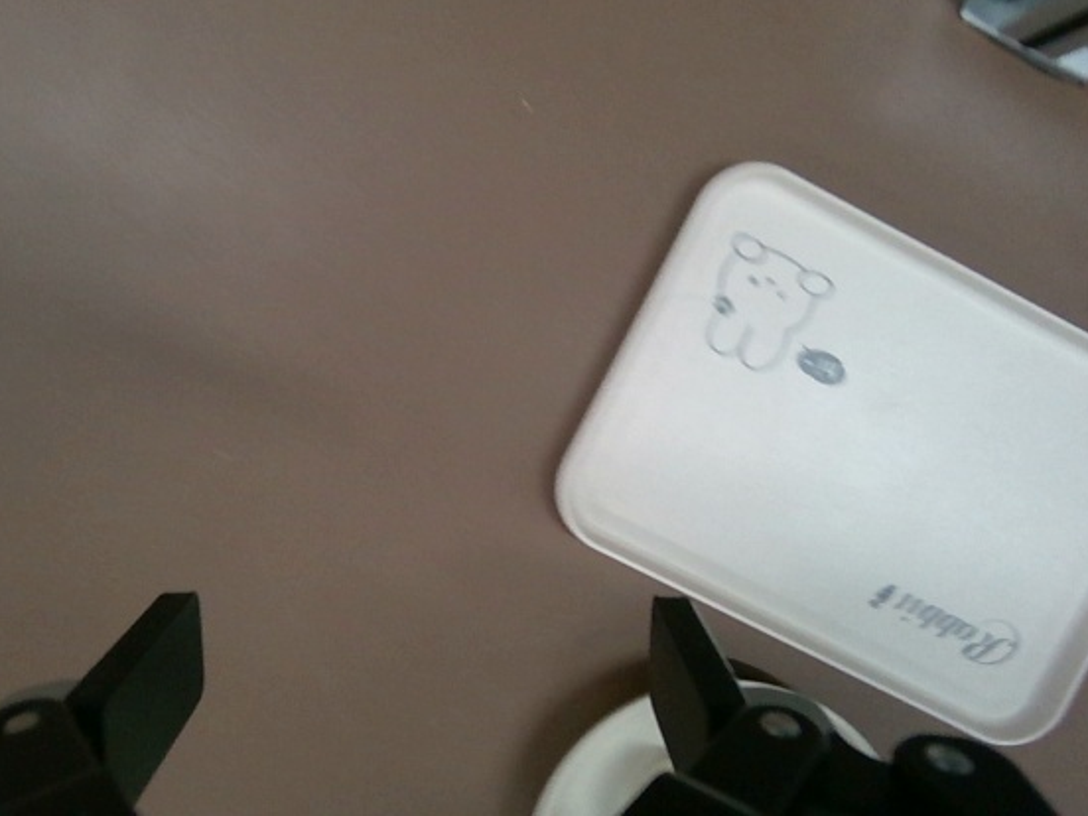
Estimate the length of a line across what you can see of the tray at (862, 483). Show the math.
True span ≈ 22.3 cm
Opposite edges: (787, 640), (971, 272)
Span in the image = √((971 - 787)² + (640 - 272)²) = 411 px
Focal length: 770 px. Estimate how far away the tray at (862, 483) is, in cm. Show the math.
Depth = focal length · true span / span in the image = 770 · 22.3 / 411 = 41.8 cm
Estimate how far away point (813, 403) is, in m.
0.406
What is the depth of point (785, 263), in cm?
40.2
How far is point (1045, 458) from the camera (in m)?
0.414
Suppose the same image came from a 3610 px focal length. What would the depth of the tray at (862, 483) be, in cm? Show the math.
Depth = focal length · true span / span in the image = 3610 · 22.3 / 411 = 195.9 cm
